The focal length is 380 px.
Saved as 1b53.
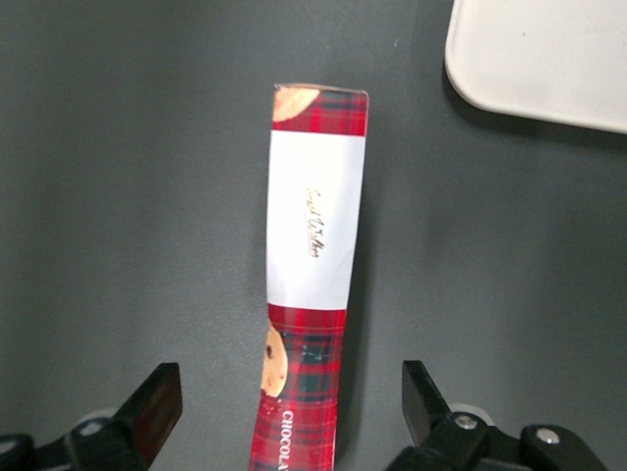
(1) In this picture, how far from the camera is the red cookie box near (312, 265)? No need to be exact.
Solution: Close to 154 mm.
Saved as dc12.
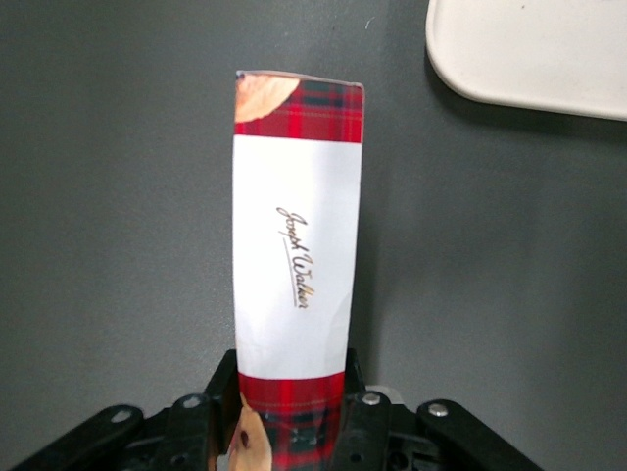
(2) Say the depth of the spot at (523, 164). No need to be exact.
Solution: Looks like 186 mm.
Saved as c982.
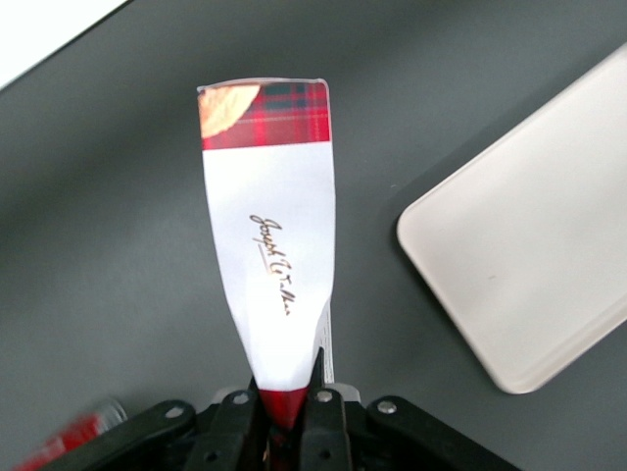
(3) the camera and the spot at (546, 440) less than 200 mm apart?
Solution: no
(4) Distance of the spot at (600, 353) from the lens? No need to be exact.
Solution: Looks like 445 mm.
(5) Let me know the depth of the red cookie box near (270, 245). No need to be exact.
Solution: About 115 mm from the camera.
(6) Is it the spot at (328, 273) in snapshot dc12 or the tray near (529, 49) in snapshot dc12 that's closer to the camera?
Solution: The spot at (328, 273) in snapshot dc12 sits closer.
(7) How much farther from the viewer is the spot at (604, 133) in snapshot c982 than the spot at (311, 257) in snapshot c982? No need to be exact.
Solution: 320 mm farther.
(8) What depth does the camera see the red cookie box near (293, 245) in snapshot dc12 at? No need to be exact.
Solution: Looks like 111 mm.
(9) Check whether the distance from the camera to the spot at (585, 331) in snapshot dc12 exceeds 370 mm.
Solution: no
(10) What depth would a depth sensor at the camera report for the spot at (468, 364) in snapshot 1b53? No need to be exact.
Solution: Close to 238 mm.
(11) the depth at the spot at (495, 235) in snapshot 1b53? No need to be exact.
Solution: Estimated at 233 mm.
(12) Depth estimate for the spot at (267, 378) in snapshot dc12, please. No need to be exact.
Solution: The depth is 119 mm.
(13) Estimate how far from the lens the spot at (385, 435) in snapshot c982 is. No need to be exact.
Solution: That's 101 mm.
